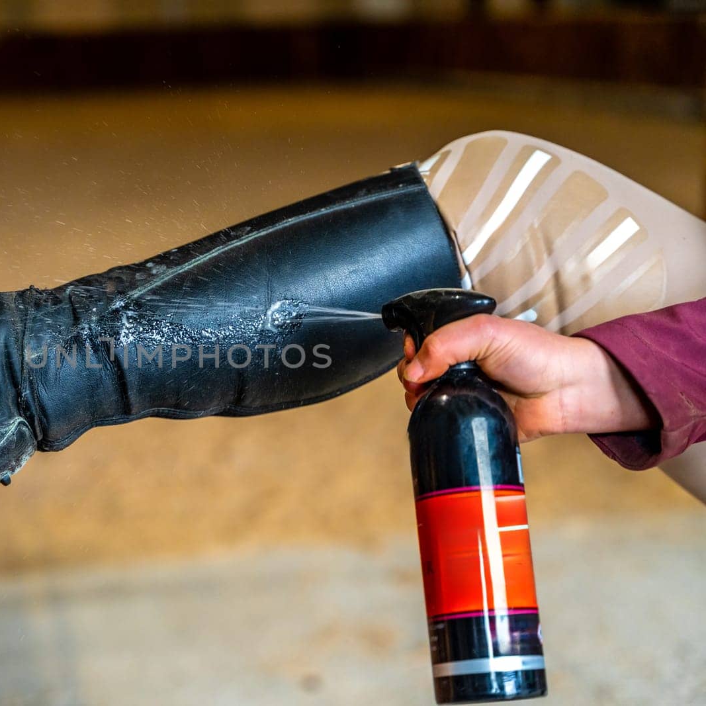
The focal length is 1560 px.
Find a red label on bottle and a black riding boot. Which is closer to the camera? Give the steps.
Red label on bottle: pixel (476, 552), depth ≈ 92.9 cm
Black riding boot: pixel (79, 335), depth ≈ 108.5 cm
Comparison: 92.9 < 108.5
Closer to the camera: red label on bottle
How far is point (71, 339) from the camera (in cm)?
108.4
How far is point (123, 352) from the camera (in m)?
1.088
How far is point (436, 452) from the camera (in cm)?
95.1
